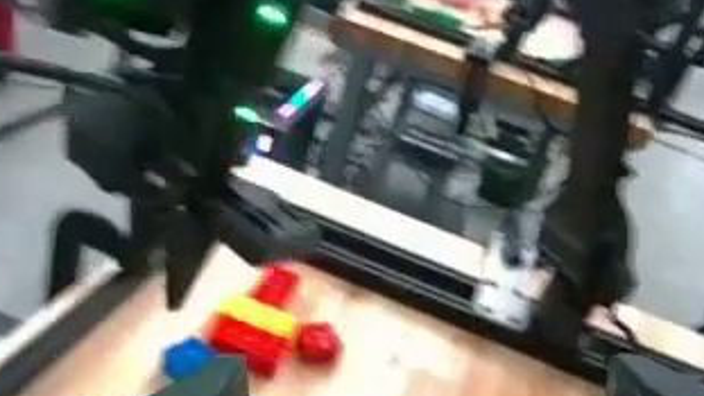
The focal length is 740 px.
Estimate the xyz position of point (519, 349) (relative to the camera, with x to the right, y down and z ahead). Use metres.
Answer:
(0.167, 0.151, 0.716)

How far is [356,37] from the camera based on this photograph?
1765 mm

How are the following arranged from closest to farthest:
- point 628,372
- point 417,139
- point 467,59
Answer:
point 628,372, point 467,59, point 417,139

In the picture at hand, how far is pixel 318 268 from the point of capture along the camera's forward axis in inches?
29.53

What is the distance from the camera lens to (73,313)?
57.5cm

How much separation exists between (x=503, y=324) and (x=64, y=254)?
417mm

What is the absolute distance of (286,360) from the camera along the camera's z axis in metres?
0.612

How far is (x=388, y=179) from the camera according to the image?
260.3cm

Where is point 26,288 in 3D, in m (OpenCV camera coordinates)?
(-0.846, 0.237, 1.906)

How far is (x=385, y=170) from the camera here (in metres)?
2.655

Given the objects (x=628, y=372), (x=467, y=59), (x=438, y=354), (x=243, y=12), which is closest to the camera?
(x=628, y=372)

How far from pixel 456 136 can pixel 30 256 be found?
162.6 cm

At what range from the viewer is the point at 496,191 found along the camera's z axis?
2648 millimetres

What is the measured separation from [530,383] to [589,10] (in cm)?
33.7

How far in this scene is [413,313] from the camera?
724mm

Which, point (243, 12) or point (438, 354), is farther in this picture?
point (438, 354)

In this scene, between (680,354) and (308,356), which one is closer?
(308,356)

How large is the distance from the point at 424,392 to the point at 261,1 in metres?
0.374

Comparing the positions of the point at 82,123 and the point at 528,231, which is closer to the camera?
the point at 82,123

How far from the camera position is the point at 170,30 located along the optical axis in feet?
1.248

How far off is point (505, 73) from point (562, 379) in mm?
1100

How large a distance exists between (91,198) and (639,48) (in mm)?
2113

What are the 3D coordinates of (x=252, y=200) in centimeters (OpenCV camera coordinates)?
(-5.8, 0.2, 43.2)
